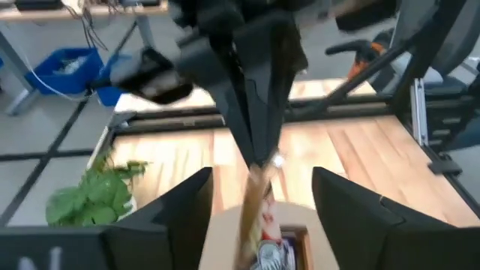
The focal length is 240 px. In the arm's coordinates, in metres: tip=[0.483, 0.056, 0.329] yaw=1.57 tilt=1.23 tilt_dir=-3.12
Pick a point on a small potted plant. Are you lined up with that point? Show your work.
Small potted plant: pixel (92, 203)
Where the gripper would land if lowered straight down: (264, 189)
Error right in the picture ≈ -0.235 m
Error up in the picture ≈ 0.129 m (measured parallel to the ground, though from here the point appears below the landing spot)
Picture right, in the arm's axes = (cos(yaw), sin(yaw)) = (cos(1.57), sin(1.57)) = (0.001, 1.000)
Picture up, in the arm's axes = (-sin(yaw), cos(yaw)) = (-1.000, 0.001)
Move = error right · picture right + error up · picture up = -0.235 · (0.001, 1.000) + 0.129 · (-1.000, 0.001) = (-0.129, -0.235) m
Goal = tip + move = (0.483, 0.056) + (-0.129, -0.235) = (0.354, -0.179) m
Distance to move = √((-0.129)² + (-0.235)²) = 0.268 m
Lined up (within 0.02 m)? 0.268 ≥ 0.02, so no
